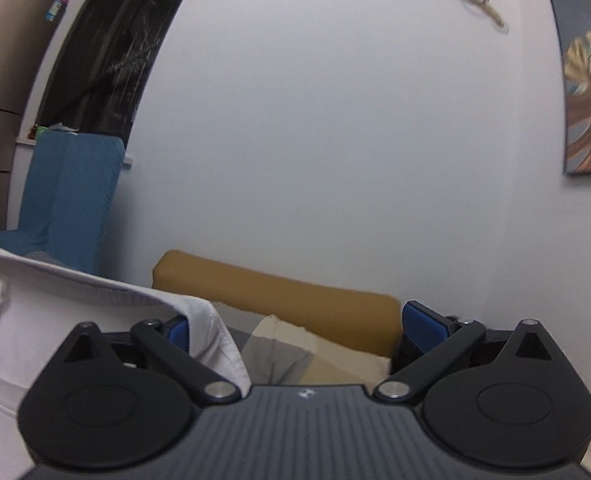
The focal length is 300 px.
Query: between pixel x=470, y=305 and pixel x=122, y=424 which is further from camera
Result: pixel x=470, y=305
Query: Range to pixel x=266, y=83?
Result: 96.6 cm
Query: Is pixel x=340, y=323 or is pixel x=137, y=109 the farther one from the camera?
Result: pixel x=137, y=109
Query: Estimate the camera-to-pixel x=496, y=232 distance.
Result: 94.9 cm
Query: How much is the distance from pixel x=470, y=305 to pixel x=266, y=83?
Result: 113.0 cm
